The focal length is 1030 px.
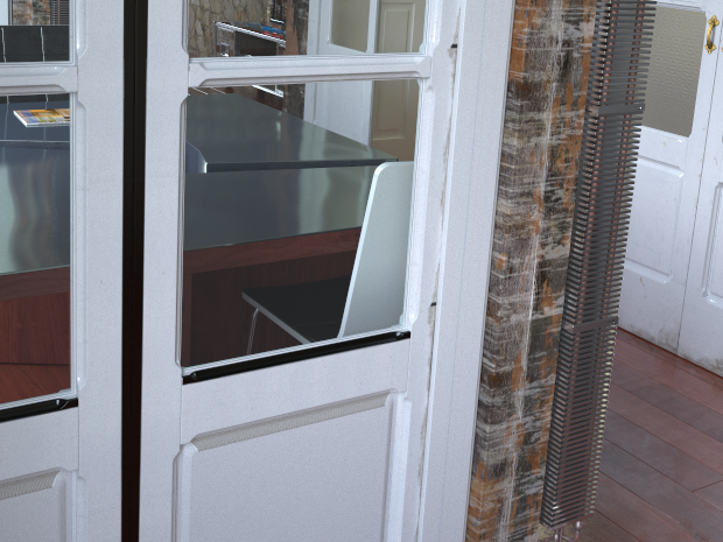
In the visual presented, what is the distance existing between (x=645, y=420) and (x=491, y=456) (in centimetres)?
135

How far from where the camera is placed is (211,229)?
146 cm

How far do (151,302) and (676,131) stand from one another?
2434 millimetres

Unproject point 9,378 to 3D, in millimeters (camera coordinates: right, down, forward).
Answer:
(-460, 139, 1374)

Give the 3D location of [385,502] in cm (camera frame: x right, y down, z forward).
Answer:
(4, 39, 182)

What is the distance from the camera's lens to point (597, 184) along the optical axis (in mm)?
1782

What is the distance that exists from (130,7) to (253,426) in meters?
0.67

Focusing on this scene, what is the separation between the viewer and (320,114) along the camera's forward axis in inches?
59.1

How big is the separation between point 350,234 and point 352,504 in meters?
0.47

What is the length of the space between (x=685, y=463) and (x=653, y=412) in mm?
293

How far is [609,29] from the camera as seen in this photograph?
5.56ft

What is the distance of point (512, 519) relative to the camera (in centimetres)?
195

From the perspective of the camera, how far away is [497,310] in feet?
5.83

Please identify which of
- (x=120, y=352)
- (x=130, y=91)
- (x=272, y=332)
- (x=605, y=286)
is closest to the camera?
(x=130, y=91)

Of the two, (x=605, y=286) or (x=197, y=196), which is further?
(x=605, y=286)

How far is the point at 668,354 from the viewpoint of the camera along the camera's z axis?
3.54 meters

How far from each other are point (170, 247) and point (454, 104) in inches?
19.8

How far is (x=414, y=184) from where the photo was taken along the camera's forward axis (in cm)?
164

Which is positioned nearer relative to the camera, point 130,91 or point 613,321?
point 130,91

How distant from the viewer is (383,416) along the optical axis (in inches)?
68.9

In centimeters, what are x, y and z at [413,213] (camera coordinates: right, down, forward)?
(8, -9, 165)

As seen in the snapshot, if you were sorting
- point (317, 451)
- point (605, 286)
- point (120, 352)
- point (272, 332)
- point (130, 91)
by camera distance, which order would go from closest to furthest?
point (130, 91), point (120, 352), point (272, 332), point (317, 451), point (605, 286)

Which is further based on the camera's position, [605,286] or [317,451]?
[605,286]
